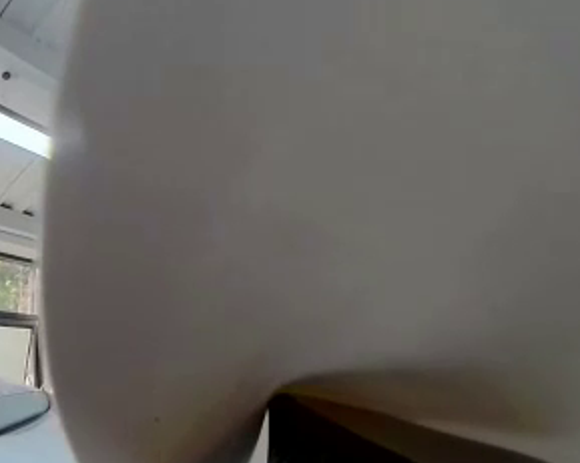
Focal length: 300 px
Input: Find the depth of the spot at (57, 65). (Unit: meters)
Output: Maybe 1.21 metres.
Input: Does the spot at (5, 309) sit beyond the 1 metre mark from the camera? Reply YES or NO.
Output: YES
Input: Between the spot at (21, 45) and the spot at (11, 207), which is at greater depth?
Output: Looks like the spot at (11, 207).
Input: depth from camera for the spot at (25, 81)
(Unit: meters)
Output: I'd say 1.28 metres.
